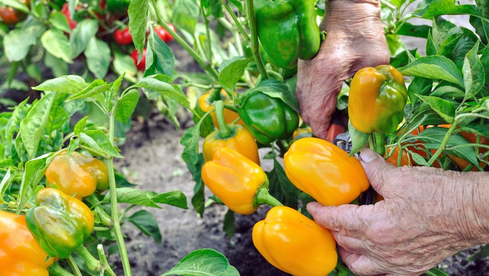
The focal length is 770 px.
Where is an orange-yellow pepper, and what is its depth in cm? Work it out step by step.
Position in the image: (325, 172)
Endpoints: (287, 152), (362, 191)
Size in pixels = sqrt((362 - 287)^2 + (191 - 152)^2) = 85 px
Physical size: about 9.6 cm
Depth = focal length * physical size / size in pixels = 770 * 9.6 / 85 = 87.0 cm
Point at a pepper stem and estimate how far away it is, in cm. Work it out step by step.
Position in the image: (221, 120)
Endpoints: (217, 100), (225, 137)
Size in pixels = sqrt((225 - 217)^2 + (137 - 100)^2) = 38 px
Physical size: about 4.8 cm
Depth = focal length * physical size / size in pixels = 770 * 4.8 / 38 = 97.3 cm
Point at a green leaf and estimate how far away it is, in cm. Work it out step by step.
Position in the image: (434, 69)
Endpoints: (399, 68), (461, 74)
Size in pixels = sqrt((461 - 399)^2 + (74 - 68)^2) = 62 px
Physical size: about 6.4 cm
Depth = focal length * physical size / size in pixels = 770 * 6.4 / 62 = 79.5 cm
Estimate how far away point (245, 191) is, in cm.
92.0
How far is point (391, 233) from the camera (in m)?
0.80
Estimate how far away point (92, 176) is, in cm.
89.9
